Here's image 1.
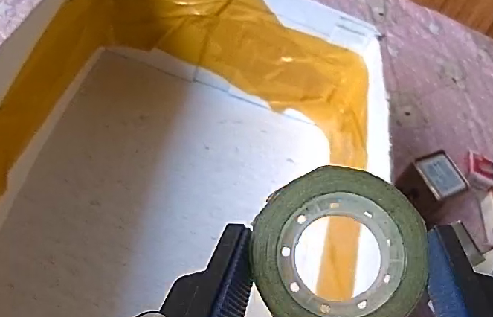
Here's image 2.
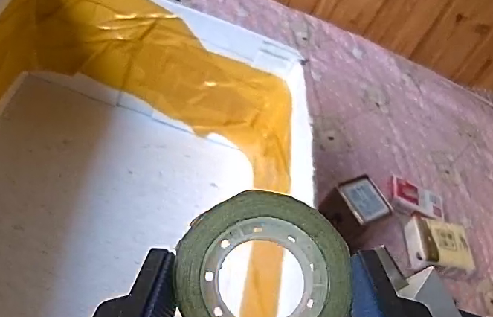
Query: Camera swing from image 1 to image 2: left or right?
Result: Right
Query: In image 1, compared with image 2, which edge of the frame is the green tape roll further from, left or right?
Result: Left
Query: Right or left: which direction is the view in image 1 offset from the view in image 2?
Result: Left
